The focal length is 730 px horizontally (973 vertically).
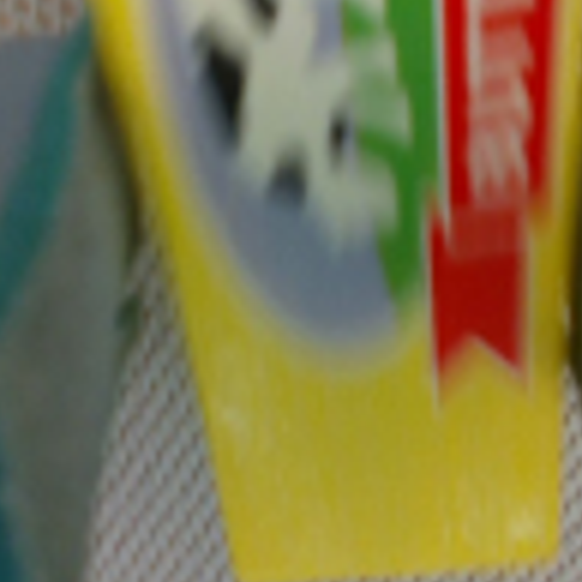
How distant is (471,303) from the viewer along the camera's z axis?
0.061 meters

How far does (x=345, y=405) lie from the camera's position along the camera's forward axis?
62 mm

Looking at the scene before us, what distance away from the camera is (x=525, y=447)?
63 millimetres

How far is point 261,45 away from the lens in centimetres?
5.1

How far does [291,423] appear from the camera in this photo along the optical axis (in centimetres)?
6.4

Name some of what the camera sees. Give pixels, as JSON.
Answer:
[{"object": "woven placemat", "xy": [177, 537]}, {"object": "flat yellow packet", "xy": [357, 225]}]

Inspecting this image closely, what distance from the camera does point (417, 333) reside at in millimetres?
60
